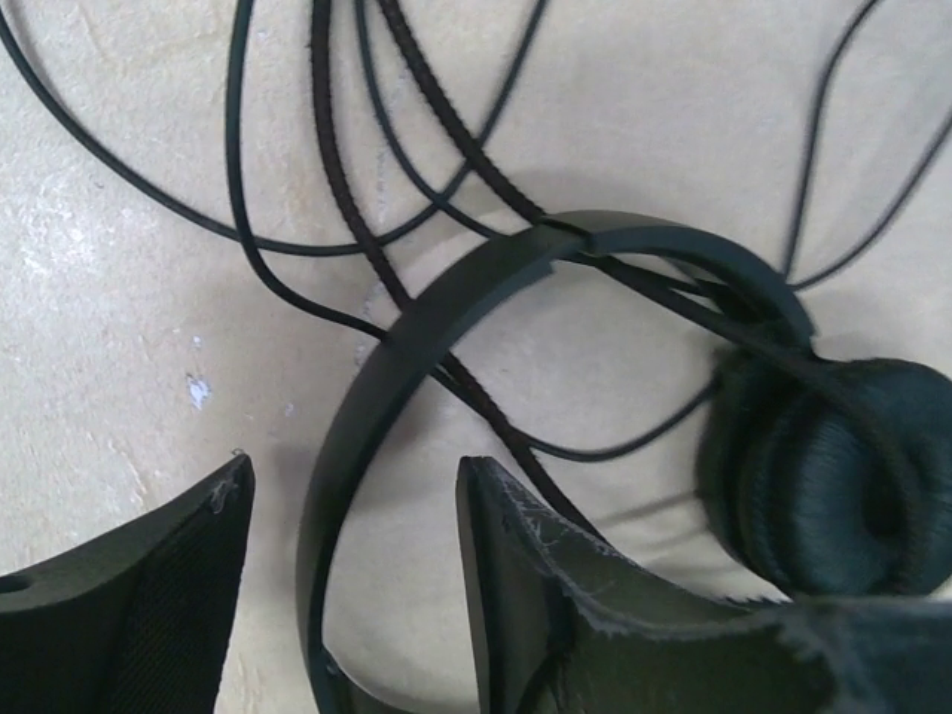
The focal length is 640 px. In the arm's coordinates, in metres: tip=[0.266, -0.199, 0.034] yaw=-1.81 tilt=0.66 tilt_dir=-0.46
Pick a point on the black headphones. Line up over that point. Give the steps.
Black headphones: pixel (841, 469)
Spot straight below the gripper: (358, 442)
Error right in the picture ~ 0.115 m
Error up in the picture ~ -0.002 m
Picture right, in the arm's axes = (cos(yaw), sin(yaw)) = (cos(-1.81), sin(-1.81)) = (-0.237, -0.972)
Picture up, in the arm's axes = (-sin(yaw), cos(yaw)) = (0.972, -0.237)
Move = error right * picture right + error up * picture up = 0.115 * (-0.237, -0.972) + (-0.002) * (0.972, -0.237) = (-0.029, -0.111) m
Goal = tip + move = (0.266, -0.199) + (-0.029, -0.111) = (0.237, -0.310) m
Distance to move = sqrt((-0.029)**2 + (-0.111)**2) = 0.115 m
Lined up already (within 0.02 m)? 0.115 >= 0.02, so no
